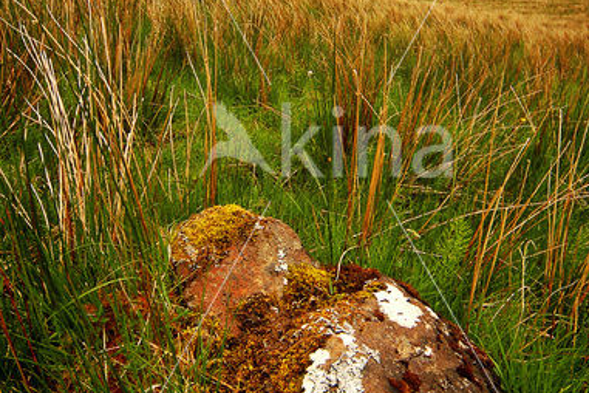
Input: Please tell me the depth of the orange lichen at x=211, y=232 as seen from the camera. Roughly is fine. Use a full sentence.
Output: From where the picture was taken, the orange lichen at x=211, y=232 is about 95 centimeters away.
Input: Please tell me the depth of the large rock at x=350, y=387 as seen from the camera. Roughly is fine. Use a full sentence.
Output: From where the picture was taken, the large rock at x=350, y=387 is about 74 centimeters away.
Input: Please tell me the depth of the white lichen patch at x=334, y=376 as seen from the camera. Roughly is fine. Use a full sentence.
Output: From where the picture was taken, the white lichen patch at x=334, y=376 is about 74 centimeters away.
Input: Please tell me the depth of the point at x=235, y=263 as seen from the camera. Roughly is fine. Use a full sentence.
Output: From where the picture was taken, the point at x=235, y=263 is about 89 centimeters away.
Input: Please tell me the depth of the point at x=311, y=372 as seen from the camera. Roughly is fine. Use a full sentence.
Output: From where the picture was taken, the point at x=311, y=372 is about 75 centimeters away.
Input: Please tell me the depth of the point at x=289, y=274 as seen from the camera. Roughly is fine. Use a full sentence.
Output: From where the picture was taken, the point at x=289, y=274 is about 92 centimeters away.
